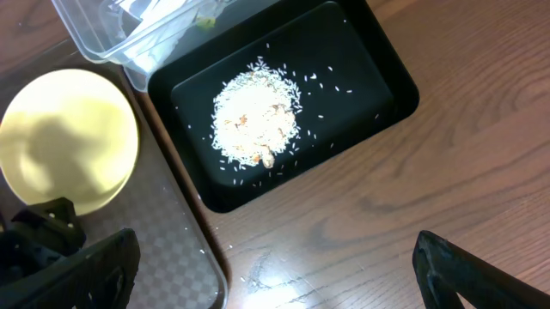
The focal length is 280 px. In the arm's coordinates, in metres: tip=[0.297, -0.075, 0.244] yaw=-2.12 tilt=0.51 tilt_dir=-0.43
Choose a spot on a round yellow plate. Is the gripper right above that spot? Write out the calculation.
Round yellow plate: pixel (70, 127)
Where the gripper would land: (287, 197)
Gap right in the image: about -0.290 m
Gap up in the image: about 0.090 m
Image right, in the arm's axes = (cos(yaw), sin(yaw)) = (cos(-2.12), sin(-2.12)) = (-0.522, -0.853)
Image up, in the arm's axes = (-sin(yaw), cos(yaw)) = (0.853, -0.522)
Move = gap right * image right + gap up * image up = -0.290 * (-0.522, -0.853) + 0.090 * (0.853, -0.522) = (0.228, 0.200) m
New position = tip + move = (0.297, -0.075) + (0.228, 0.200) = (0.525, 0.125) m
Distance to move = sqrt(0.228^2 + 0.200^2) = 0.303 m
Lined up (within 0.02 m)? 0.303 >= 0.02, so no
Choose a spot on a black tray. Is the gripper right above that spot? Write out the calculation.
Black tray: pixel (321, 34)
Where the gripper would land: (287, 197)
Gap right in the image: about 0.045 m
Gap up in the image: about 0.204 m
Image right, in the arm's axes = (cos(yaw), sin(yaw)) = (cos(-2.12), sin(-2.12)) = (-0.522, -0.853)
Image up, in the arm's axes = (-sin(yaw), cos(yaw)) = (0.853, -0.522)
Move = gap right * image right + gap up * image up = 0.045 * (-0.522, -0.853) + 0.204 * (0.853, -0.522) = (0.151, -0.145) m
New position = tip + move = (0.297, -0.075) + (0.151, -0.145) = (0.448, -0.220) m
Distance to move = sqrt(0.151^2 + (-0.145)^2) = 0.209 m
Lined up (within 0.02 m)? 0.209 >= 0.02, so no
